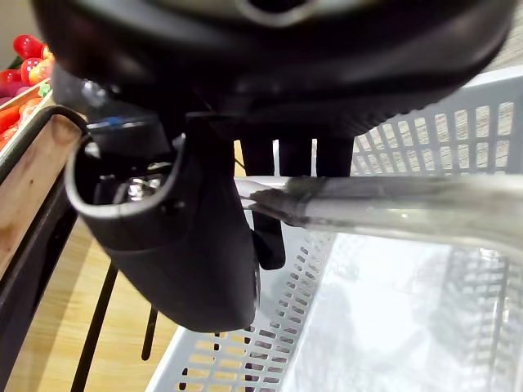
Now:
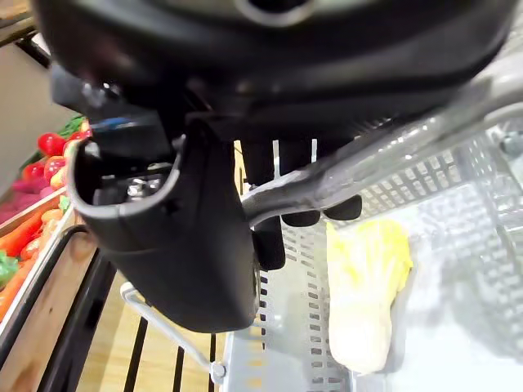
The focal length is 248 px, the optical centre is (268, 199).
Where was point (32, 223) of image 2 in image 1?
[8, 116]
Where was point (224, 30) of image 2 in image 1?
on the gripper
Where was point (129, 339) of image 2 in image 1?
hidden
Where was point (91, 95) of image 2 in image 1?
on the gripper
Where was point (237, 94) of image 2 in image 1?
on the gripper
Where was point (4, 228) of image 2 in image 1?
out of view
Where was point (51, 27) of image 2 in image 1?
on the gripper
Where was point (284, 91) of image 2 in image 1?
on the gripper
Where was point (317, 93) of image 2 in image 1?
on the gripper
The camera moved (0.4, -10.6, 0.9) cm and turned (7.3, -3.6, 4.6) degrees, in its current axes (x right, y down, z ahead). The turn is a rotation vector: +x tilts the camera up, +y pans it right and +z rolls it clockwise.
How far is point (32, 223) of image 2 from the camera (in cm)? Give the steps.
In image 1: (8, 116)
Lens distortion: too large to triangulate
Depth: about 48.1 cm
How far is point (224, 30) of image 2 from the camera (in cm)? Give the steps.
In image 1: it moves with the camera, so can't triangulate
Depth: about 4.5 cm
